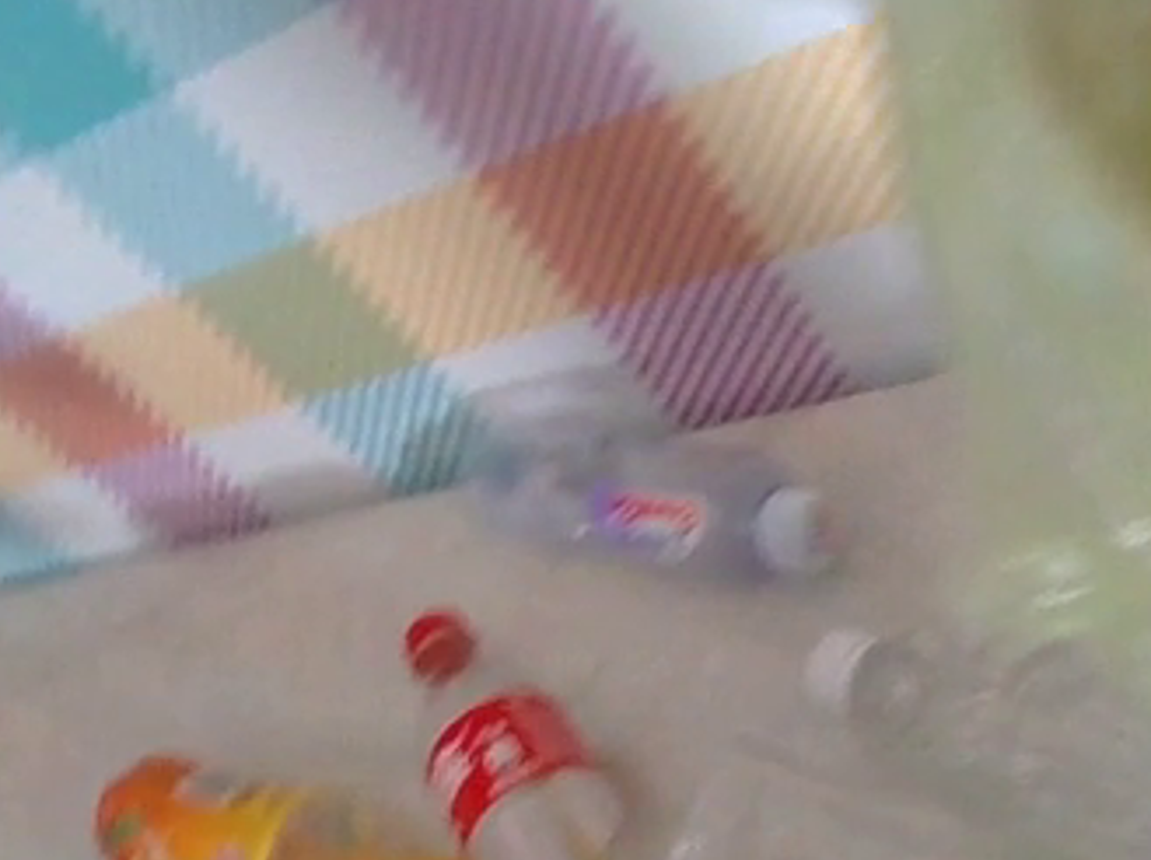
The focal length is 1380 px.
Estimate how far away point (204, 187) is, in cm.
58.1
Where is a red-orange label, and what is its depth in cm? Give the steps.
Pixel: (505, 742)
Endpoints: (436, 794), (561, 718)
Apparent span = sqrt((561 - 436)**2 + (794 - 718)**2) = 146 px
True span ~ 5.5 cm
Distance from the camera = focal length * true span / apparent span = 1380 * 5.5 / 146 = 52.0 cm
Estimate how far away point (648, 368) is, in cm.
61.8
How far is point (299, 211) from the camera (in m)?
0.582
